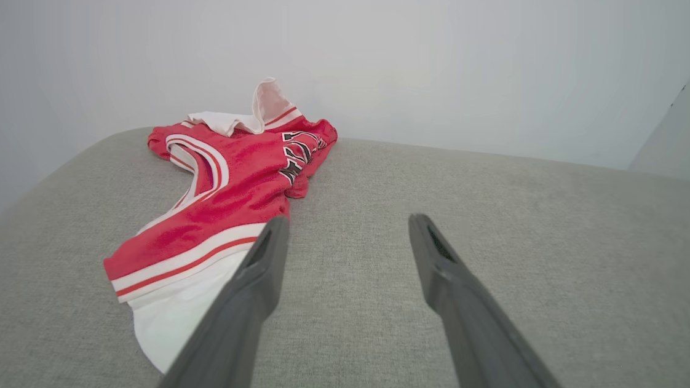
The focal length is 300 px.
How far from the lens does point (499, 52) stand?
516 mm

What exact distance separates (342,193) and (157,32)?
0.439m

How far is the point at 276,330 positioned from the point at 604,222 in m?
0.355

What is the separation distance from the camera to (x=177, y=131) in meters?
0.355

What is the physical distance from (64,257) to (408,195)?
1.021 ft

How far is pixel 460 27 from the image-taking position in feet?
1.615

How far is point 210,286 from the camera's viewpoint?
20.9cm

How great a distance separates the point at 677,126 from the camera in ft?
2.025

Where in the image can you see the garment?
(222,187)

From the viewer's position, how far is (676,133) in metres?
0.626

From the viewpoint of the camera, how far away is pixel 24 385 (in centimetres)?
17.3

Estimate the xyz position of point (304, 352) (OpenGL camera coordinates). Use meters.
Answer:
(-0.026, -0.101, -0.198)

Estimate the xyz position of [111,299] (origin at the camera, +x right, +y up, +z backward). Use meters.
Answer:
(-0.166, -0.075, -0.217)

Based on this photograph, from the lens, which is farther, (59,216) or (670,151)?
(670,151)

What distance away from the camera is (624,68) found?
0.538m

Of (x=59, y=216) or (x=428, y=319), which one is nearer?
(x=428, y=319)

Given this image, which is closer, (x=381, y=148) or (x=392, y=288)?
(x=392, y=288)

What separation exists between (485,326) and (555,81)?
654mm
